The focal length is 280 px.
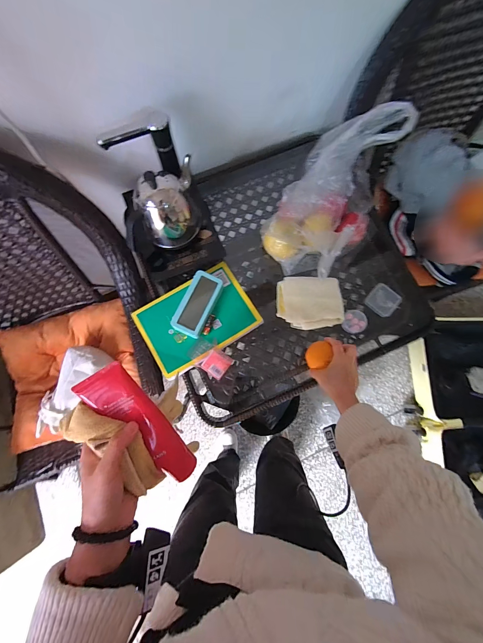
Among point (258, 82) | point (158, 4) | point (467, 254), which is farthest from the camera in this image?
point (467, 254)

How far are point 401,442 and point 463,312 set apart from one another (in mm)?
1313

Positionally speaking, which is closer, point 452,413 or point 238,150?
point 238,150

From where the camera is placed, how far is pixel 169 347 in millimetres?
650

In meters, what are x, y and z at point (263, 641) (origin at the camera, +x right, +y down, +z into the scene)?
(0.017, 0.252, 0.217)

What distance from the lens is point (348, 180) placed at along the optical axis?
1.642 feet

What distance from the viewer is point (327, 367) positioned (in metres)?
0.535

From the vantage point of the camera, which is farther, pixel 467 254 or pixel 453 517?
pixel 467 254

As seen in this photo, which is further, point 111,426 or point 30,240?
point 30,240

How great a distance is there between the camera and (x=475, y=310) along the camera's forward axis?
1353 mm

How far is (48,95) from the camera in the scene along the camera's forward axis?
0.571 meters

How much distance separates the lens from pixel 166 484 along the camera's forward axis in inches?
47.65

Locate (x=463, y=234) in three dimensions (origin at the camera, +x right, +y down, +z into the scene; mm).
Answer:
(740, -291, 919)

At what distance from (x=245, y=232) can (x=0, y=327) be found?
0.799 m

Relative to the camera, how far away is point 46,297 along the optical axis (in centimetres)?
83.8

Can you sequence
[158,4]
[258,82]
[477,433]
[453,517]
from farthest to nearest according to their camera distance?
[477,433]
[258,82]
[158,4]
[453,517]

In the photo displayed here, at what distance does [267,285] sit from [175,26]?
1.981 feet

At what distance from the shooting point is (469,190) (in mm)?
860

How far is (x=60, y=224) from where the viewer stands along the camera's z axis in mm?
871

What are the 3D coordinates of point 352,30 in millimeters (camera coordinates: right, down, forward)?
(244, -640, 604)

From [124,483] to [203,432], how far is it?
0.994 metres

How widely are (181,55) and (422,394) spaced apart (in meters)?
1.452

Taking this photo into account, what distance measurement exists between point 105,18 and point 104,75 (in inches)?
3.62
